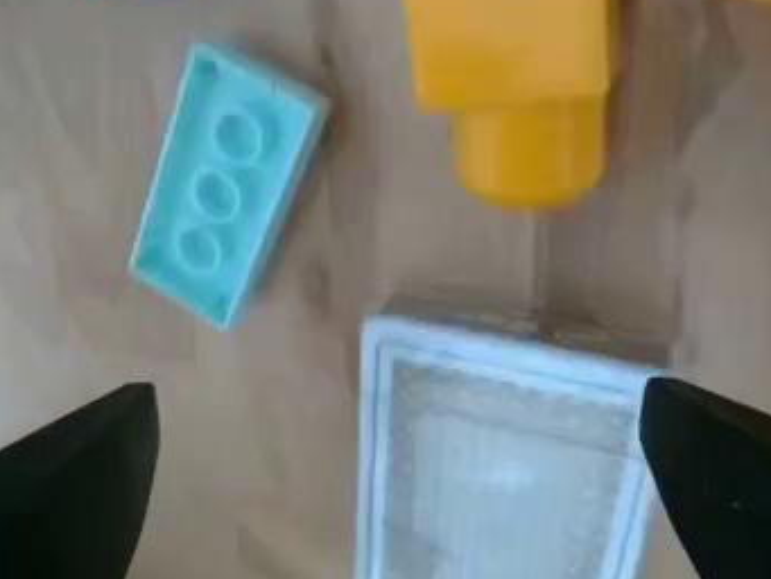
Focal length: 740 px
Question: Distance the end effector must still advance to come level with the small blue brick at column 247, row 118? In millimeters, please. Just the number.
Answer: 83

Question: Verify: TCP axis passes within 30 mm of the small blue brick at column 247, row 118. Write 1 for yes and 0 for no.
Answer: 0

